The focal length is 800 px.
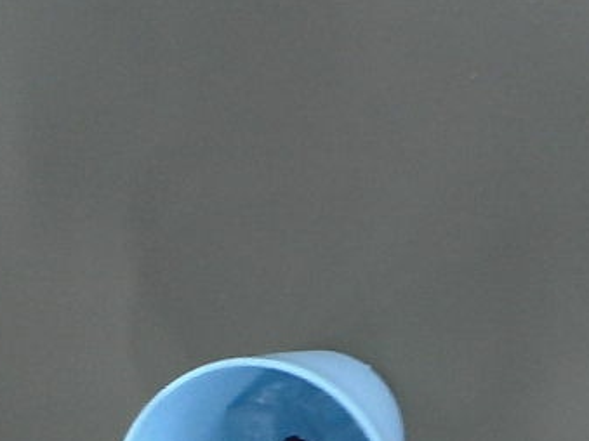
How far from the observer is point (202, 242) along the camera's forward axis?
11.76 inches

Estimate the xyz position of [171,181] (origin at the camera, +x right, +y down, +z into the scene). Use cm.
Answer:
(-4.6, -1.5, 30.2)

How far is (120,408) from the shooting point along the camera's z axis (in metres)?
0.31

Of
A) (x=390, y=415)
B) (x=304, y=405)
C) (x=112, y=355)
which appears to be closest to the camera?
(x=390, y=415)

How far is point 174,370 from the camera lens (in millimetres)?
302

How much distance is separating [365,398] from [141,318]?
0.330 ft

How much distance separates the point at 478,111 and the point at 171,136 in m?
0.11

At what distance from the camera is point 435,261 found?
0.909ft

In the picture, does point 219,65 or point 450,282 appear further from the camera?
point 219,65

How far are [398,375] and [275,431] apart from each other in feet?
0.15

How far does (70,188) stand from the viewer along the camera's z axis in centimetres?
31.2

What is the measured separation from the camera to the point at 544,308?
10.54 inches

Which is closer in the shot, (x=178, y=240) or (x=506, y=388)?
(x=506, y=388)

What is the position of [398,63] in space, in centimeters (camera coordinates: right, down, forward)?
(3.7, -5.6, 28.0)

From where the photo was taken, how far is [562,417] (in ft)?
0.87

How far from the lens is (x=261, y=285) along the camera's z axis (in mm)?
293

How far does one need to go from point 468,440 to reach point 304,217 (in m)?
0.09

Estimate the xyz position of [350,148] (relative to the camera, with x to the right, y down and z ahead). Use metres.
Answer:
(0.020, -0.026, 0.285)

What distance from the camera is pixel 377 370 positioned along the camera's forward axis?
0.28m

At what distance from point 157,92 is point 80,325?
92 mm

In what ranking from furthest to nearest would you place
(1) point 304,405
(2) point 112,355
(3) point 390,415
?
(2) point 112,355, (1) point 304,405, (3) point 390,415

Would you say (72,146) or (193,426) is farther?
(72,146)

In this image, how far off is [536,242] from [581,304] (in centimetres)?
2.5
